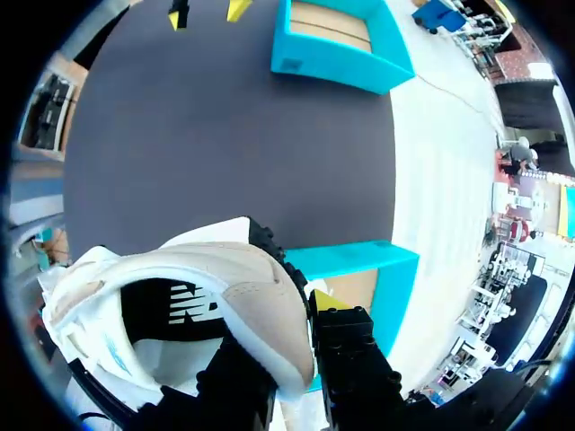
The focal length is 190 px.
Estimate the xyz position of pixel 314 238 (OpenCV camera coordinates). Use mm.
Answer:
(31, 39, 419)

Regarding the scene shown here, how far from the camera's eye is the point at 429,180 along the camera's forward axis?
504 mm

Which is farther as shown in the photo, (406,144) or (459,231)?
(459,231)

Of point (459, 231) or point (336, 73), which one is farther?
point (459, 231)

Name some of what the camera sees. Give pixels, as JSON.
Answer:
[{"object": "sneaker", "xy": [181, 287]}]

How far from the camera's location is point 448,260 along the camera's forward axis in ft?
2.047

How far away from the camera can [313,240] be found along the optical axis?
419 millimetres

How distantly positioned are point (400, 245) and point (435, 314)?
1.968ft

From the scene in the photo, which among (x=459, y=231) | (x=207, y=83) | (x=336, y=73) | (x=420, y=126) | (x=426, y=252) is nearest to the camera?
(x=207, y=83)

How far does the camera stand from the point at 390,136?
431 millimetres

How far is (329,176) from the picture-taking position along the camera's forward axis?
0.404 m

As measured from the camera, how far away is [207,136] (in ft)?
1.046

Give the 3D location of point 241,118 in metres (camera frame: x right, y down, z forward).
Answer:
(-0.120, -0.209, 0.331)

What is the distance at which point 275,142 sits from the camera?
1.180 feet

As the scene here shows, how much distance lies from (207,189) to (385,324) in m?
0.556

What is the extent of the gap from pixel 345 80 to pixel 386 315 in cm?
61.3

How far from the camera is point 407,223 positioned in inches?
19.64

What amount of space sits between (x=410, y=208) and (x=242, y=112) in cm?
50.9
